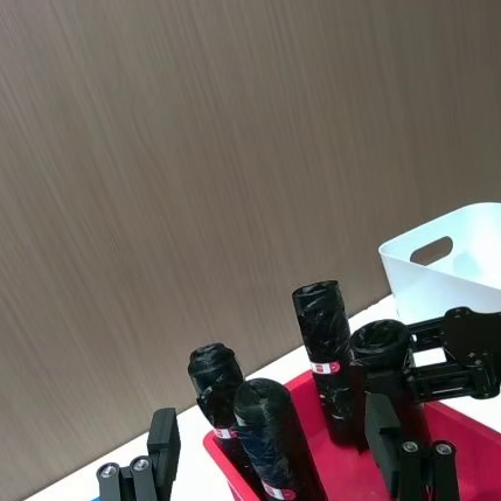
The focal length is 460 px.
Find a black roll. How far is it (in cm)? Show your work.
Position in the image: (270, 432)
Endpoints: (250, 458), (305, 438)
Span in the image = √((305 − 250)² + (458 − 438)²) = 59 px
True span ≈ 4.0 cm
Distance from the camera = focal length × true span ÷ span in the image = 460 × 4.0 ÷ 59 = 31.2 cm
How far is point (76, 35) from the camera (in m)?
0.470
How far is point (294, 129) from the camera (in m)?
0.602
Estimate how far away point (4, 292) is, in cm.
48.3
